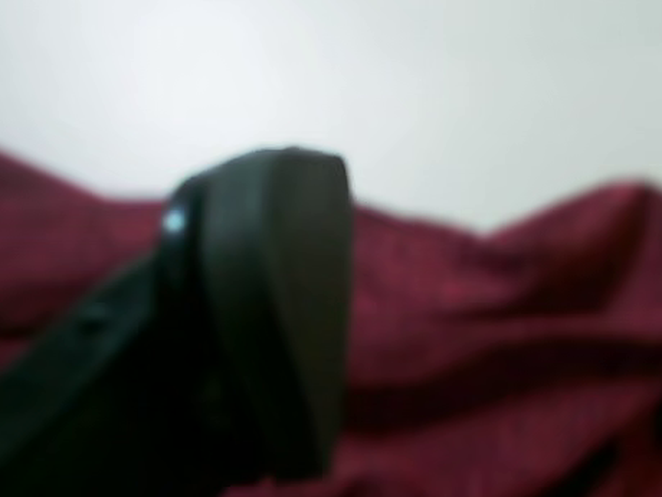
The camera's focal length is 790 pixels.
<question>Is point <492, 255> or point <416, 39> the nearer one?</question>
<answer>point <492, 255></answer>
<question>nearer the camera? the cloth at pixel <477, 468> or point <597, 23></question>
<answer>cloth at pixel <477, 468></answer>
